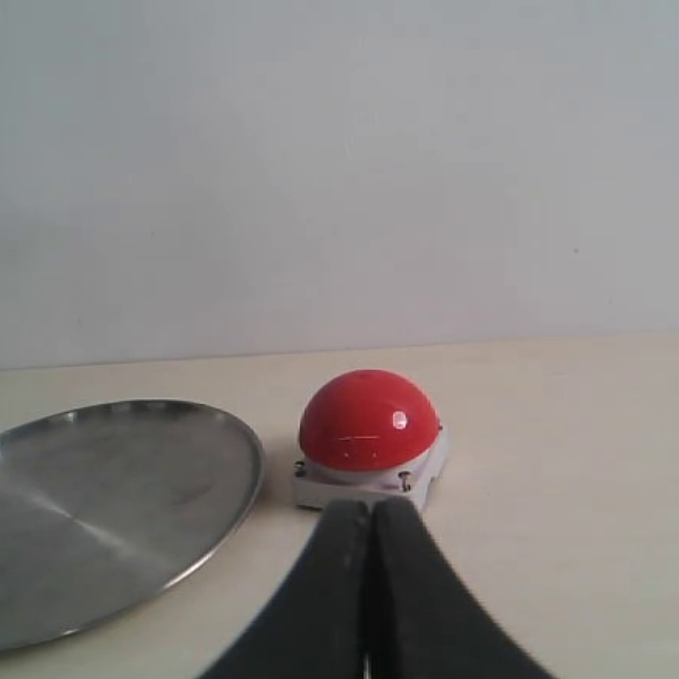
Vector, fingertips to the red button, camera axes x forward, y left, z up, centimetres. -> (34.5, -0.3, -1.6)
